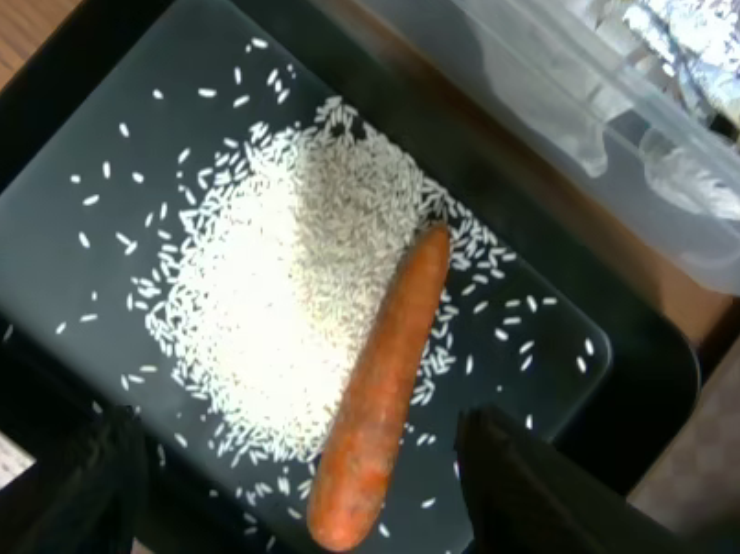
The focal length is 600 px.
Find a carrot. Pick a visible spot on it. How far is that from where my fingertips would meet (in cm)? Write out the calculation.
Where the fingertips would meet: pixel (290, 435), depth ≈ 9.5 cm
Carrot: pixel (351, 483), depth ≈ 22.5 cm
Forward = object depth − fingertip depth = 22.5 − 9.5 = 13.0 cm
Right of the fingertips ≈ 2.2 cm
Down from the fingertips ≈ 6.4 cm
Distance = √(forward² + right² + down²) = √(13.0² + 2.2² + 6.4²) = 14.7 cm
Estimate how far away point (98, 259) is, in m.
0.244
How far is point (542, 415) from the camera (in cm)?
26.0
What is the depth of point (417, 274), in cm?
23.6
